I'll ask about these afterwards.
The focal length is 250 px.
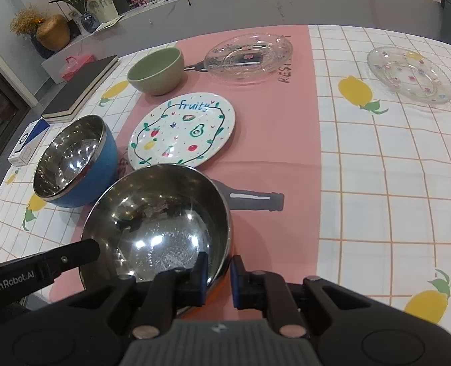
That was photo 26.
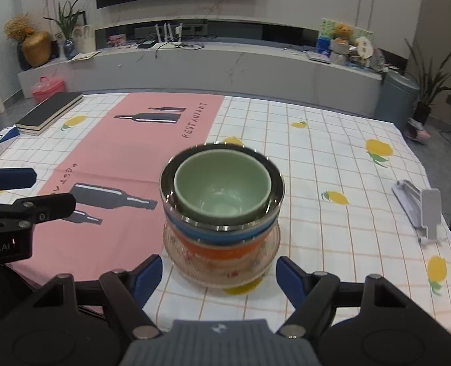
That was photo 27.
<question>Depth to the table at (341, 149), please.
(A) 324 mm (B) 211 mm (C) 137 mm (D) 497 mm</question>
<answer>(D)</answer>
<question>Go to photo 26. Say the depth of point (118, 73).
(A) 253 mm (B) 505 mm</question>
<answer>(B)</answer>
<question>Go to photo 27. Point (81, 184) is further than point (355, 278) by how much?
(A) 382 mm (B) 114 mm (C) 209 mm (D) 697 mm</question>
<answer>(B)</answer>
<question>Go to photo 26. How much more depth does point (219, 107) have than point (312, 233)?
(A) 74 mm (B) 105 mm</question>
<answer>(B)</answer>
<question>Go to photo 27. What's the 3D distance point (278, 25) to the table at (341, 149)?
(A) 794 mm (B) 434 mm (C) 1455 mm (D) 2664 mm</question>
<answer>(C)</answer>
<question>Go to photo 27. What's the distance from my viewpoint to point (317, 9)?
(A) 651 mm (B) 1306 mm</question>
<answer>(B)</answer>
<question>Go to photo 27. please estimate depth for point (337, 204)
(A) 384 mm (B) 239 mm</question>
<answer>(A)</answer>
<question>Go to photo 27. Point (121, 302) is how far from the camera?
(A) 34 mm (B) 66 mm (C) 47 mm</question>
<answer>(B)</answer>
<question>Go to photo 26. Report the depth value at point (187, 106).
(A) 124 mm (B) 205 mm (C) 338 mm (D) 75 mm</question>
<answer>(C)</answer>
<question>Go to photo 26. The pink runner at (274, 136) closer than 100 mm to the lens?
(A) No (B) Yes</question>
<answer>(A)</answer>
